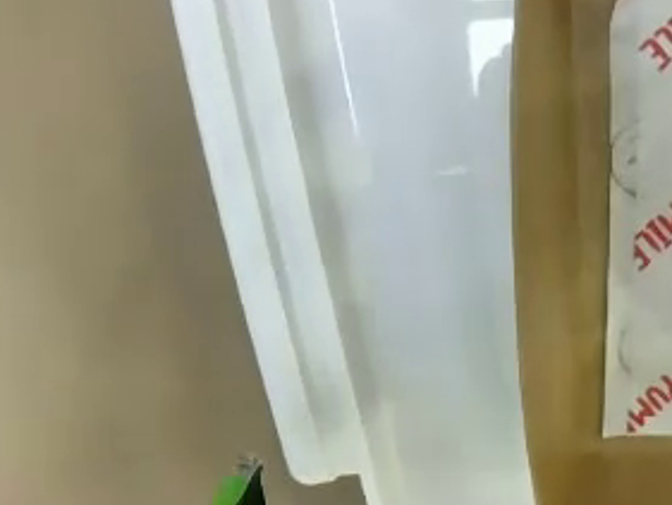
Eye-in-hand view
At what distance from the camera does point (297, 412) appear?

Approximately 0.186 m.

Need depth of point (295, 297) from the camera.

Approximately 0.181 m.

Is point (254, 412) less than 0.12 m away from where the picture was taken?

No.

Tell me the distance between the camera and point (654, 278).

Approximately 0.181 m.

What is the Euclidean distance between point (295, 297) and point (101, 386)?

Approximately 0.083 m.

please estimate depth for point (446, 211)

Approximately 0.187 m.

